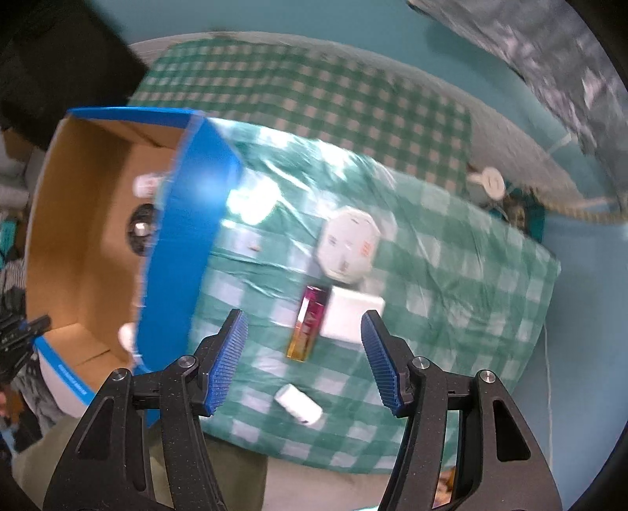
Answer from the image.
lens-to-small white cylinder seen at (298, 403) distance	219 millimetres
nearer the camera, the white block seen at (351, 317) or the box seen at (188, 236)	The box
camera range to the pink-and-amber bottle seen at (308, 326)	232 millimetres
camera-to-white plug seen at (491, 183) distance	657 millimetres
camera range to the point at (462, 129)	540 millimetres
range to the point at (269, 217)	243 millimetres
